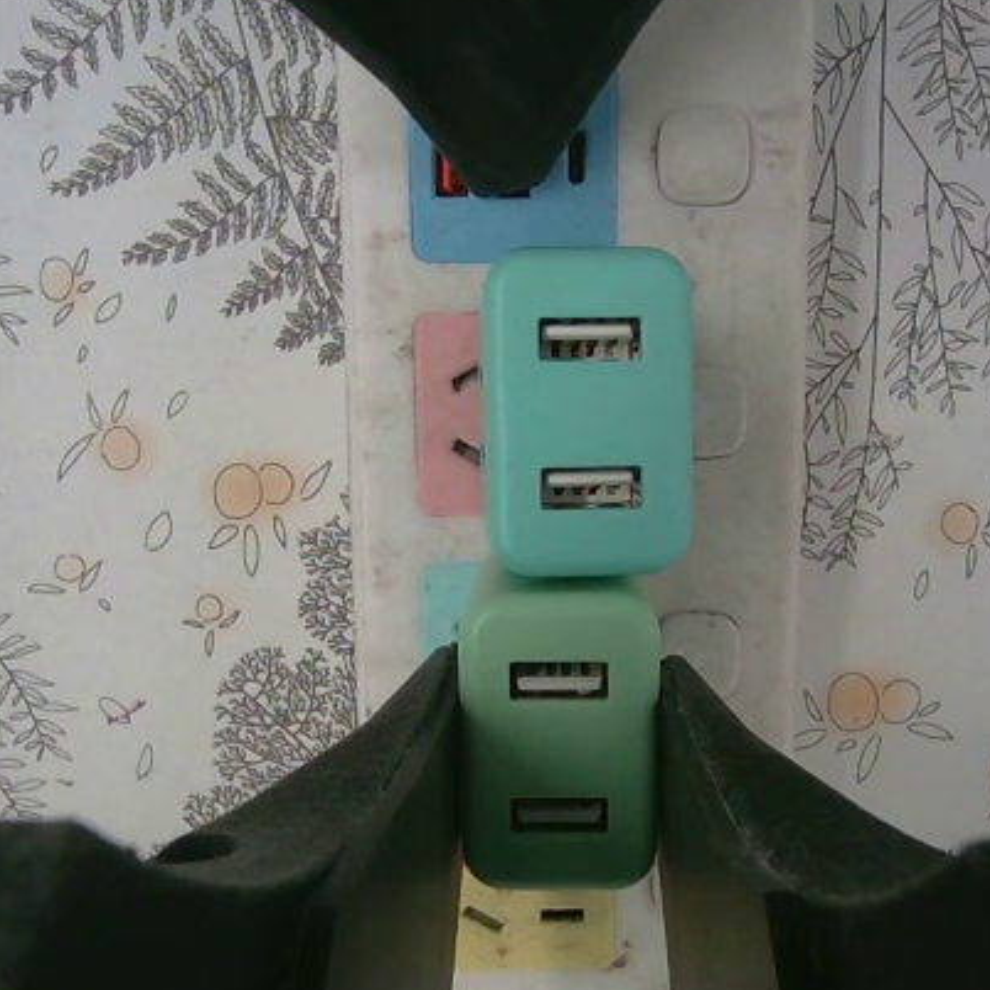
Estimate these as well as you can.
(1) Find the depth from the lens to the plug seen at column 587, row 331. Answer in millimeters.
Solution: Looks like 116 millimeters.
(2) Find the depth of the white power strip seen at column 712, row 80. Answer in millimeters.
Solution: Looks like 157 millimeters.
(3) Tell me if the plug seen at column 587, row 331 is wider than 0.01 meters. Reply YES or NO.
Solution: YES
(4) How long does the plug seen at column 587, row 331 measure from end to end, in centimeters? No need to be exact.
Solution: Maybe 4 centimeters.
